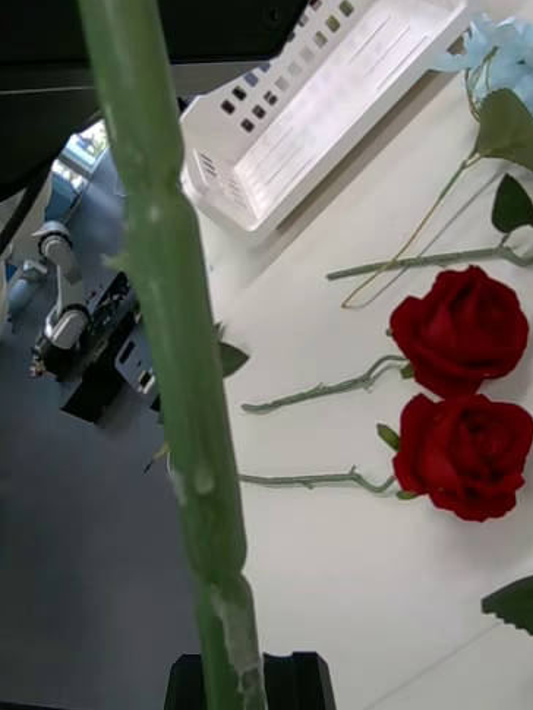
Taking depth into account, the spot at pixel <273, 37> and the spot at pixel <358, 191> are fifty-nine centimetres apart.
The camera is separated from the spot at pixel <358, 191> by sixty-six centimetres.
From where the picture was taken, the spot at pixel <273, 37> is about nine centimetres away.
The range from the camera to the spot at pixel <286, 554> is forty-nine centimetres.
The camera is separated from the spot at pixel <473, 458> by thirty-five centimetres.
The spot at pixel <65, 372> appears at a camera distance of two hundred seventy-one centimetres.
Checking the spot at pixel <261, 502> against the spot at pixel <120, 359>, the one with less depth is the spot at pixel <261, 502>.
